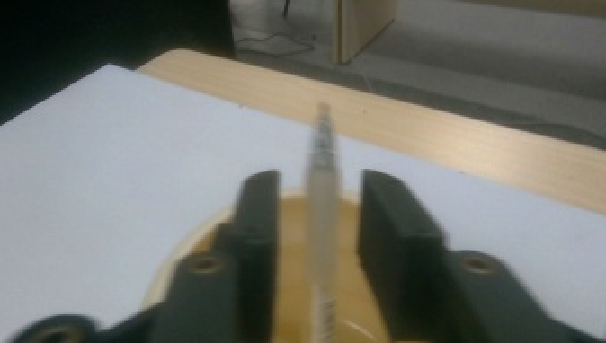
Compute the norm of the vector from pixel (265, 246) to pixel (171, 26). (in cm)
69.8 centimetres

Estimate how far from the lens pixel (443, 24) is. (in cm)
204.4 centimetres

If you measured straight from pixel (90, 286) to pixel (592, 131) with a ruler, what would you get, in cm?
159.9 centimetres

How far away does pixel (592, 131) sit from the point where this was shot, in cm?
136.4 centimetres

